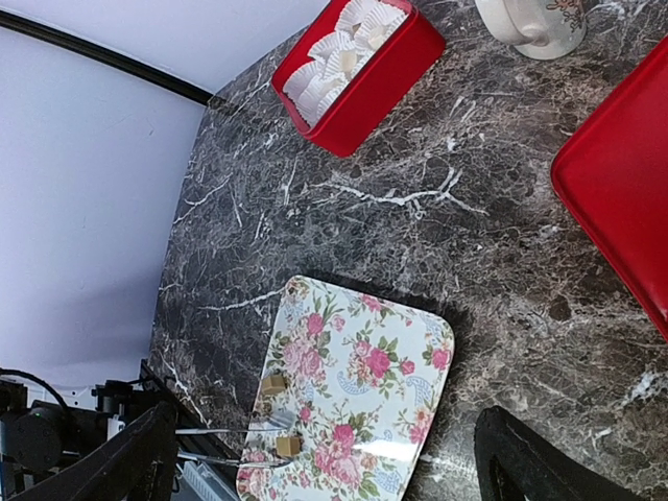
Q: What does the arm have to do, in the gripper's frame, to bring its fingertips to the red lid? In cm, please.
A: 19.3 right, 5.8 up, 12.9 forward
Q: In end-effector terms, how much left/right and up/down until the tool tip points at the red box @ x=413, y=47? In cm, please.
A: 8.6 right, 13.6 up
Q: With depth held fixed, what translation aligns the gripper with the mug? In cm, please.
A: 16.2 right, 15.2 up
